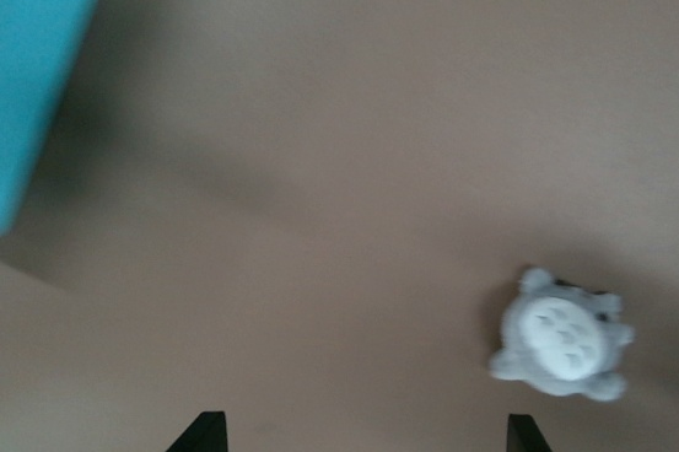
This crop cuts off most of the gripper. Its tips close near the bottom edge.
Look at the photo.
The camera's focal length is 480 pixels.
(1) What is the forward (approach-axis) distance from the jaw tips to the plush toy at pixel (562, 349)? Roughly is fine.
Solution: 8 in
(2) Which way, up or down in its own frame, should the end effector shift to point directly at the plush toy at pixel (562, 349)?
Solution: down
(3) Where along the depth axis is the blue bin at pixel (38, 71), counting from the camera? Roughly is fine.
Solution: 12 in
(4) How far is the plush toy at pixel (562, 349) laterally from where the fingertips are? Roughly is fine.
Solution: right by 6 in
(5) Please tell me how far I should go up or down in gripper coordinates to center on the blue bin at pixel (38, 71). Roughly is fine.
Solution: up by 7 in
